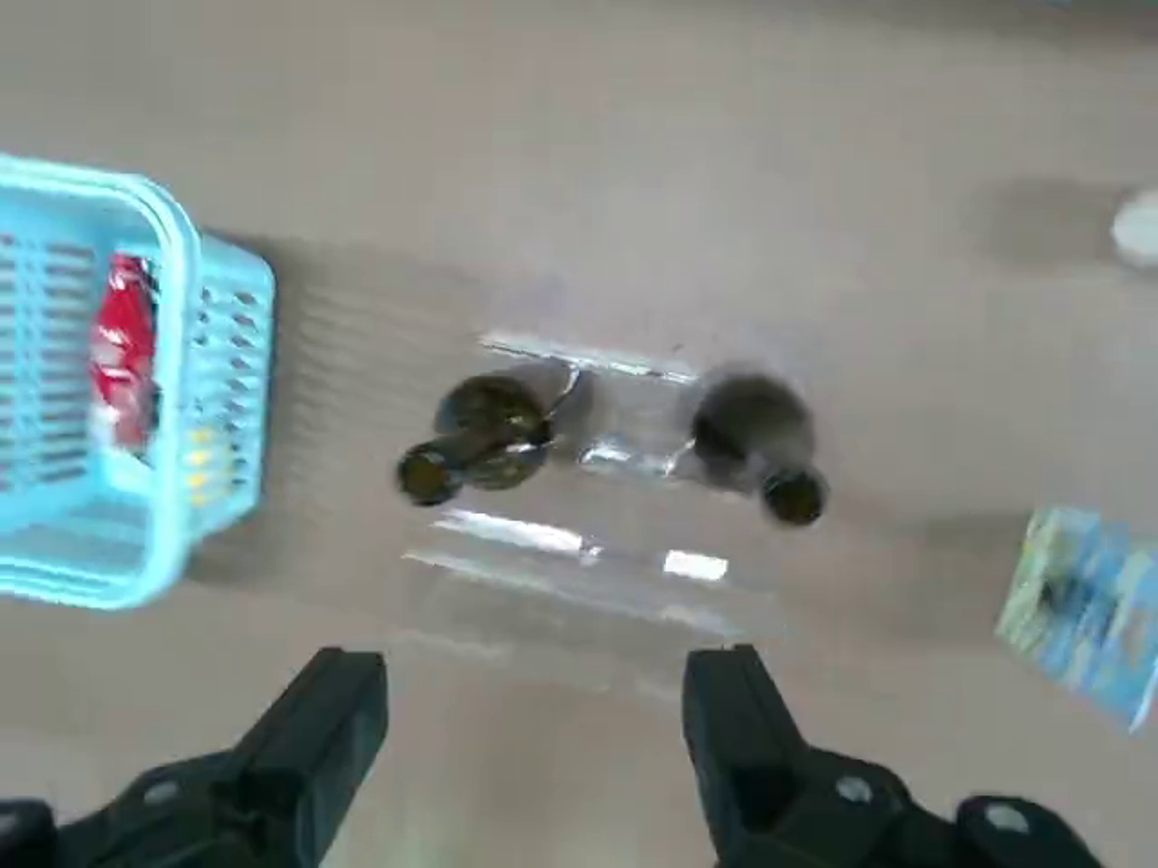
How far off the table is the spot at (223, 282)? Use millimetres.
93 mm
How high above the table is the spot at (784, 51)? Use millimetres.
0 mm
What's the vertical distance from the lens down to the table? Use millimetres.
642 mm
